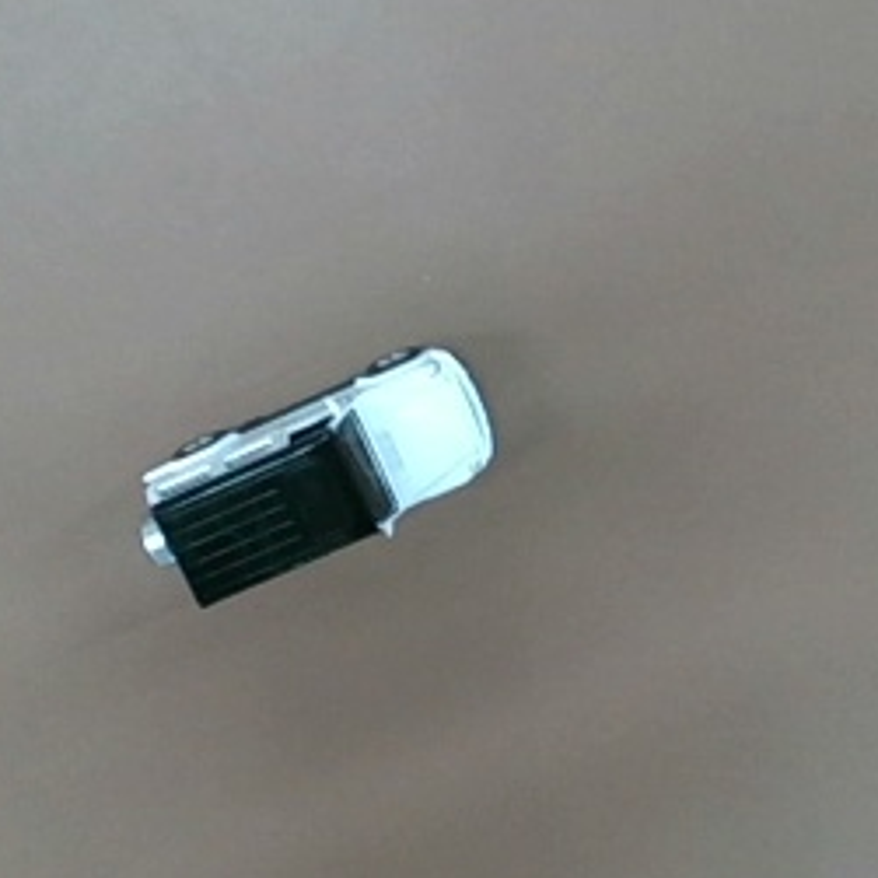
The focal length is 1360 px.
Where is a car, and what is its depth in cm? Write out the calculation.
Pixel: (253, 501)
Endpoints: (144, 549), (484, 402)
Size in the image = sqrt((484 - 144)^2 + (549 - 402)^2) = 370 px
True size: about 13.4 cm
Distance from the camera = focal length * true size / size in the image = 1360 * 13.4 / 370 = 49.3 cm
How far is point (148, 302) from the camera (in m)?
0.501
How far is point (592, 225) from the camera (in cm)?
50.4
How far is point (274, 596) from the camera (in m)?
0.533
